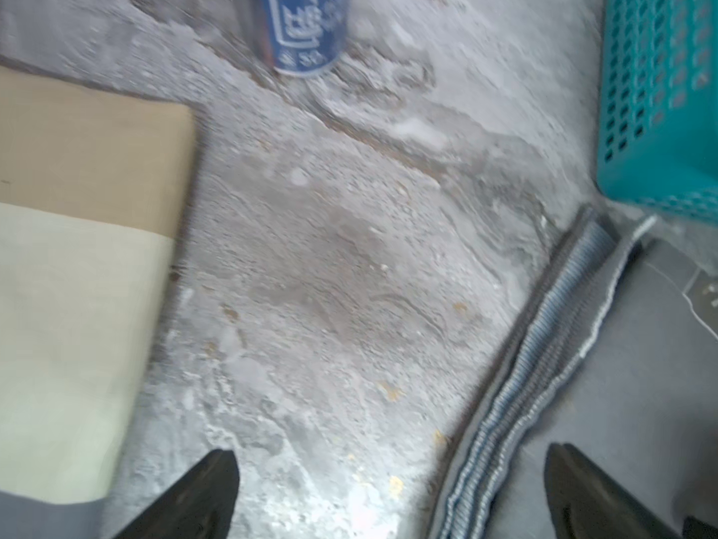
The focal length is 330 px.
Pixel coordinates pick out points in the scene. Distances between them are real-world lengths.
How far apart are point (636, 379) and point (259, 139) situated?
0.260 metres

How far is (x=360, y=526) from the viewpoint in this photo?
183 millimetres

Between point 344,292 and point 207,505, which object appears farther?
point 344,292

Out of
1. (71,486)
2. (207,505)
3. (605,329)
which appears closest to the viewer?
(207,505)

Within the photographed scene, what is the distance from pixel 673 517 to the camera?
179 millimetres

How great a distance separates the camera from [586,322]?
0.608 ft

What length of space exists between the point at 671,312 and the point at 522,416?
0.113m

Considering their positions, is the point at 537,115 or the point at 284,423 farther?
the point at 537,115

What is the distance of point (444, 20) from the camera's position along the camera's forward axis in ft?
0.720

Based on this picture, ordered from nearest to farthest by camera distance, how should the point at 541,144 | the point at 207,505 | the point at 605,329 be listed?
1. the point at 207,505
2. the point at 605,329
3. the point at 541,144

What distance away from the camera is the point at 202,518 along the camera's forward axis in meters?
0.082

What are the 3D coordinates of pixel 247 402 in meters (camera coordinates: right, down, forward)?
(-0.058, 0.066, 0.185)

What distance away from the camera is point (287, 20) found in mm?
167

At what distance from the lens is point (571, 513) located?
0.078m

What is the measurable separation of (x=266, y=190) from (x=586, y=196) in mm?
208

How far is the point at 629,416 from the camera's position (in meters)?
0.183

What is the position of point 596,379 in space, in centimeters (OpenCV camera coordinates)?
(13.9, 6.0, 18.4)

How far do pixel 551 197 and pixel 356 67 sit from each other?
14.9cm

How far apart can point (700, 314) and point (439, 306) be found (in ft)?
0.541

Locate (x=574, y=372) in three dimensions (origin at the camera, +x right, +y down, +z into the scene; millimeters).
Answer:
(125, 56, 183)

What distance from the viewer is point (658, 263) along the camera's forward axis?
19.1cm

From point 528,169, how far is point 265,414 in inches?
8.34

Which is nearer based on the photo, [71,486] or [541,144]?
[71,486]
